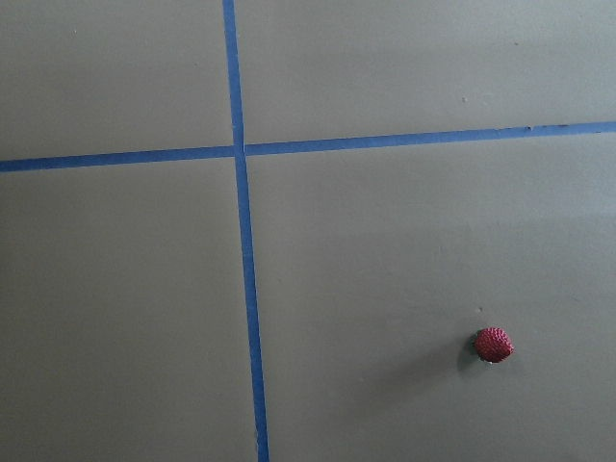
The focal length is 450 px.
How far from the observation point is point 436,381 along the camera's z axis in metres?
0.400

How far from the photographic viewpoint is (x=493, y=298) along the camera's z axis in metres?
0.403

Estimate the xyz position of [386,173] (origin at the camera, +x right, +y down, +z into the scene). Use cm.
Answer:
(6.9, -5.3, 39.8)

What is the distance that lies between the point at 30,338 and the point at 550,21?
53.8 cm

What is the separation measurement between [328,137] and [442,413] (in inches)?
10.48

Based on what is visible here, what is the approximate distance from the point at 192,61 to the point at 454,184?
0.835ft

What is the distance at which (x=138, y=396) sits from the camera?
1.258 feet

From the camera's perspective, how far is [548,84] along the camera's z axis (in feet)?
1.335

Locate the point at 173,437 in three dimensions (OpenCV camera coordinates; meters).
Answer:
(-0.116, 0.176, 0.385)

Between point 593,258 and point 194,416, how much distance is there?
384 millimetres

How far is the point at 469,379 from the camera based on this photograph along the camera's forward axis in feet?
1.318

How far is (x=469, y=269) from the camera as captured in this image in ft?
1.320

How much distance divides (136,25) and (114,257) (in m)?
0.201

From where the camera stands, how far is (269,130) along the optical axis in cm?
39.2

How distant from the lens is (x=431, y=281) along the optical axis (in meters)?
0.400

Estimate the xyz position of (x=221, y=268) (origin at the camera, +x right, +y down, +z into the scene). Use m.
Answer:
(-0.075, 0.030, 0.389)

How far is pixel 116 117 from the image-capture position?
15.12 inches

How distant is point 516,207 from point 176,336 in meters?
0.322
